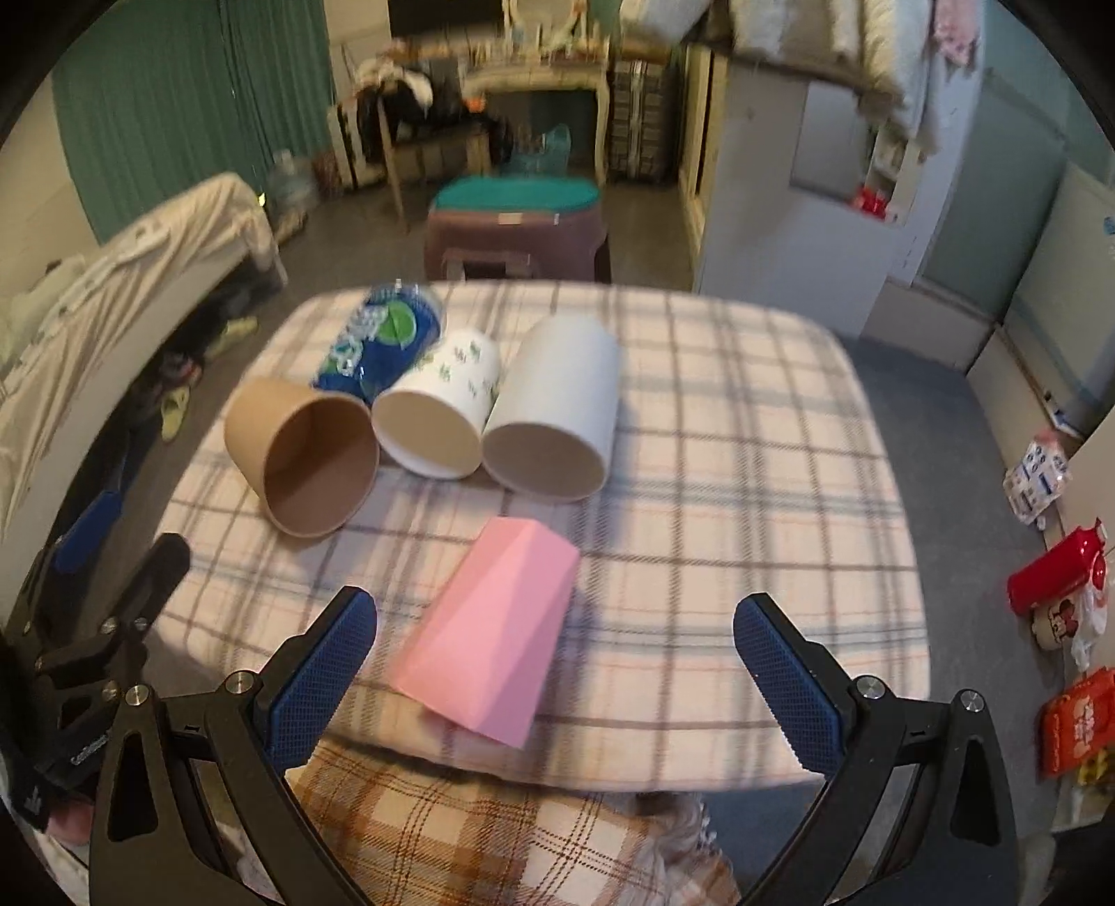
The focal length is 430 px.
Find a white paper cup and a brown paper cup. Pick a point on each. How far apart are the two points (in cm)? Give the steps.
White paper cup: pixel (551, 426), depth ~ 20.5 cm
Brown paper cup: pixel (304, 448), depth ~ 28.4 cm
Offset across the image ~ 18.8 cm
Depth offset = 28.4 - 20.5 = 7.9 cm
Straight-line distance = sqrt(offset across the image**2 + depth offset**2) = sqrt(18.8**2 + 7.9**2) = 20.4 cm
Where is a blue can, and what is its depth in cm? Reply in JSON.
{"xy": [396, 322], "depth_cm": 27.2}
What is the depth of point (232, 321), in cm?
131.7
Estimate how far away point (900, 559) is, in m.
0.218
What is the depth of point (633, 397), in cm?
30.4
